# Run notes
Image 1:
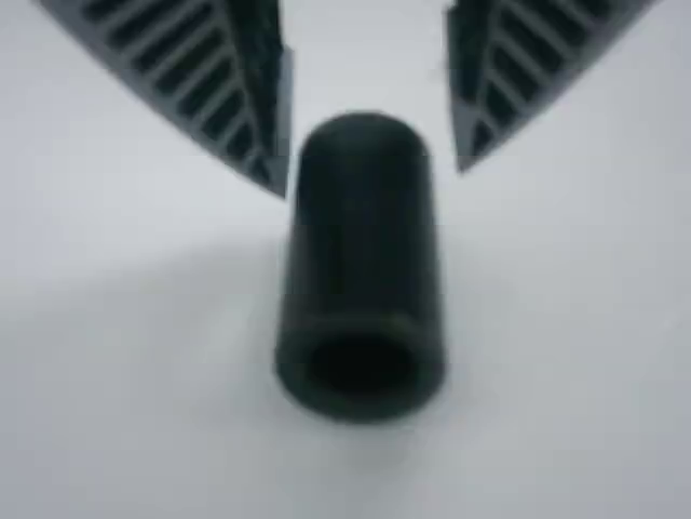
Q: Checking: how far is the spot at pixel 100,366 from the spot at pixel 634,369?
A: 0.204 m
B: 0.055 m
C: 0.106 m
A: A
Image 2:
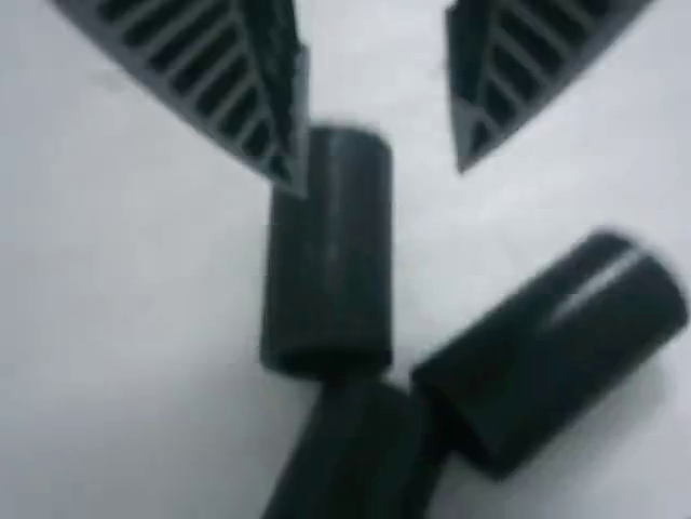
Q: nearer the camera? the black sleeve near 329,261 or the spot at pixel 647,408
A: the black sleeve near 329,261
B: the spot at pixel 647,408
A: A
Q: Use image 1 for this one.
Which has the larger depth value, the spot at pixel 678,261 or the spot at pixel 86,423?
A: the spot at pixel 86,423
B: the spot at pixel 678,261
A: A
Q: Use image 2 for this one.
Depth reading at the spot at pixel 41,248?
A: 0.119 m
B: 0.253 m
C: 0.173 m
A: C
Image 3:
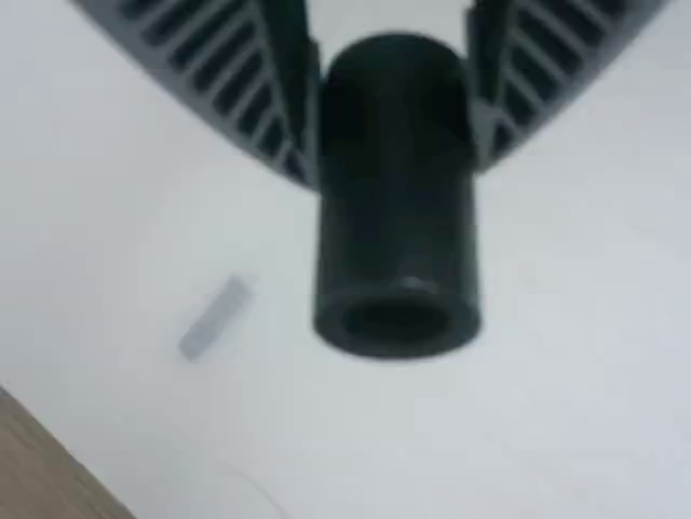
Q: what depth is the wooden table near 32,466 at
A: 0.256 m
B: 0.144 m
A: A
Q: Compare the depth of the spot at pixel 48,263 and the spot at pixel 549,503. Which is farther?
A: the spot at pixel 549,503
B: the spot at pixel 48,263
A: A
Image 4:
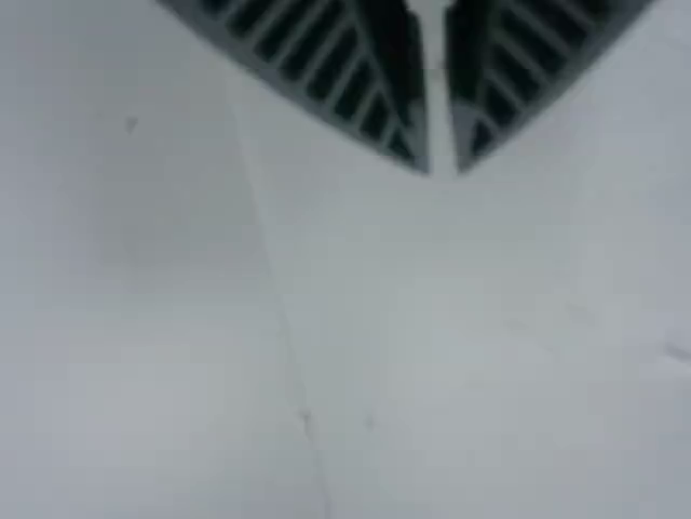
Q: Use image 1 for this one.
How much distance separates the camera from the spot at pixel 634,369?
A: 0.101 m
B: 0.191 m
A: B
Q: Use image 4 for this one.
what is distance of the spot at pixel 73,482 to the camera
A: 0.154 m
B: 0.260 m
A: A
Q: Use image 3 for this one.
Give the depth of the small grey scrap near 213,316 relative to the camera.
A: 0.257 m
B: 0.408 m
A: A
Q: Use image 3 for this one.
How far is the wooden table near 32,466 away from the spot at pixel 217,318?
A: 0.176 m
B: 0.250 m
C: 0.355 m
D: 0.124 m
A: D
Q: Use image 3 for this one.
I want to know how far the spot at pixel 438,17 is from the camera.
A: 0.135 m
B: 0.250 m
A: B
